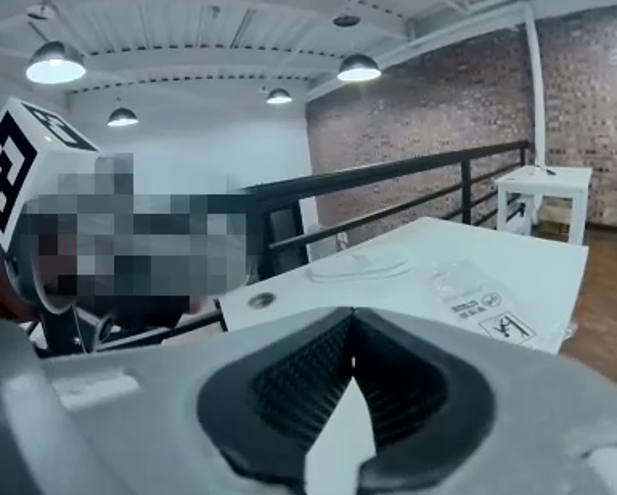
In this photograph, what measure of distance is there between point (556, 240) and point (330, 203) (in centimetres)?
494.7

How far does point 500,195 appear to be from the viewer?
4.165ft

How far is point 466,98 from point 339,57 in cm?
277.1

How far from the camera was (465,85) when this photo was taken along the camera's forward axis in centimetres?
217.3

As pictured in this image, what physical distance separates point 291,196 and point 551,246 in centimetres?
81.1

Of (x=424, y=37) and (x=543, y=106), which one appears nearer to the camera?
(x=543, y=106)

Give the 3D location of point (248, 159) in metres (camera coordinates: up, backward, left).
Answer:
(1.916, -5.313, 1.414)

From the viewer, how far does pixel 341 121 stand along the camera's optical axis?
461.6 cm

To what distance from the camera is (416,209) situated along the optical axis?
3663 millimetres

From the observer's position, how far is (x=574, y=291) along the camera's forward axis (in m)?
0.326

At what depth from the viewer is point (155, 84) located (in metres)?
3.784

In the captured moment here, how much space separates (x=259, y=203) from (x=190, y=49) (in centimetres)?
363.8

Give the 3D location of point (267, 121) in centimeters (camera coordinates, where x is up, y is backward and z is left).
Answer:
(283.9, -517.6, 103.8)

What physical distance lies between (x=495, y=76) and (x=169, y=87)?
553.1 cm

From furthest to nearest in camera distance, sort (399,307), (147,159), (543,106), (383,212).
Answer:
(147,159) > (543,106) > (383,212) > (399,307)

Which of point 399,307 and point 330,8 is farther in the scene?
point 330,8

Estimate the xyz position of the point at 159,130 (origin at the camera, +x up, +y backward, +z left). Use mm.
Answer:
(2098, -4228, 3031)

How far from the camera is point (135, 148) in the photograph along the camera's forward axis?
4.135 meters

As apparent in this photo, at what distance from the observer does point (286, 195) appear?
31.70 inches

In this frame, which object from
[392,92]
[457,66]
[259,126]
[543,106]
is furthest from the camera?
[259,126]

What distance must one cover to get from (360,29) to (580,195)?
3.634 meters

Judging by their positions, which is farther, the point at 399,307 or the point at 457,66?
the point at 457,66

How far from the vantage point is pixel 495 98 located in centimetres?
192.7
